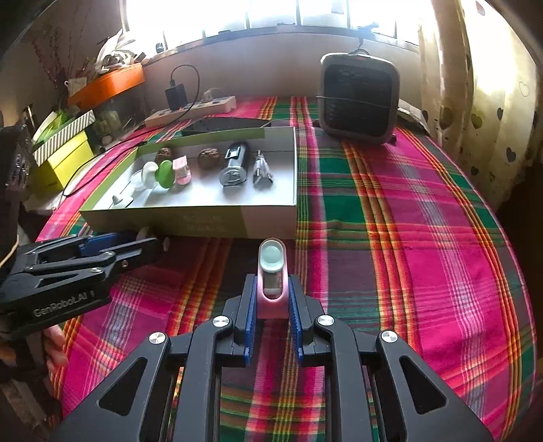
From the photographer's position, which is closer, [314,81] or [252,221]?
[252,221]

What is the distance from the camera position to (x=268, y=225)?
5.98 inches

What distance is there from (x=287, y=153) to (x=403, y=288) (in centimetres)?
20.1

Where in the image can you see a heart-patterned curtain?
(475,101)

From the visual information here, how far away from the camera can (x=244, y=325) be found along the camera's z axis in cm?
7.5

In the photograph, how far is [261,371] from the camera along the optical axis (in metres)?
0.101

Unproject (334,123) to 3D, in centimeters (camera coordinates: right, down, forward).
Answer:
(9.3, -15.0, 26.3)

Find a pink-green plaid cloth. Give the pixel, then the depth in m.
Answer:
(424, 211), 0.172 m

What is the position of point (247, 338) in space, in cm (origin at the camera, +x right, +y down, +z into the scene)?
(-0.8, 4.2, 7.1)

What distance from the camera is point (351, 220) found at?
17.2 centimetres

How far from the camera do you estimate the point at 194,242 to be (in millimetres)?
171

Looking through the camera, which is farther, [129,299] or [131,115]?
[131,115]

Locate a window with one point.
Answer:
[271,13]

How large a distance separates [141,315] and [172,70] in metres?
0.690

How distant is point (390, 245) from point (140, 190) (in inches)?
11.24

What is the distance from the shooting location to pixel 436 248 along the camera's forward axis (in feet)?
0.465

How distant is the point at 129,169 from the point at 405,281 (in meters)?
0.353

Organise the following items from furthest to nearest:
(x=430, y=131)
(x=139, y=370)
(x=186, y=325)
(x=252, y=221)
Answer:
(x=430, y=131)
(x=252, y=221)
(x=186, y=325)
(x=139, y=370)

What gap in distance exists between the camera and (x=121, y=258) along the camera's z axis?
0.355 ft

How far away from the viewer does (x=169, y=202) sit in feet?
0.686
